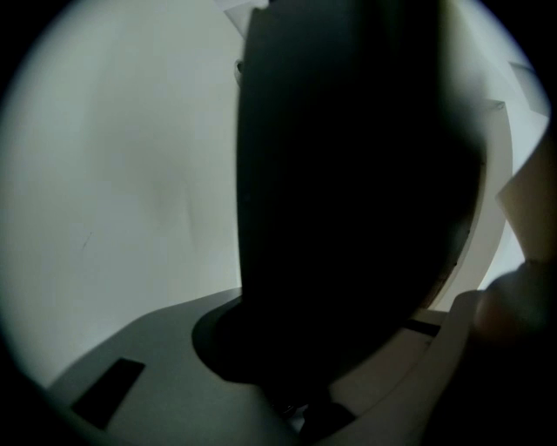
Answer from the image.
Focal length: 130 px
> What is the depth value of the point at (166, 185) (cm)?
About 15.1cm.
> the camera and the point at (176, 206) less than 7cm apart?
no
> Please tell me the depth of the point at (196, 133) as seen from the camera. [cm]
It's 16.7cm away.
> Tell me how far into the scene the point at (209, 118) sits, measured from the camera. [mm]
It's roughly 176mm from the lens.
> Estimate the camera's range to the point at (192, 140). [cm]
Estimated at 16.6cm.
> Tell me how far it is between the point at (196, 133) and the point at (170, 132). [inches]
I get 1.6in.
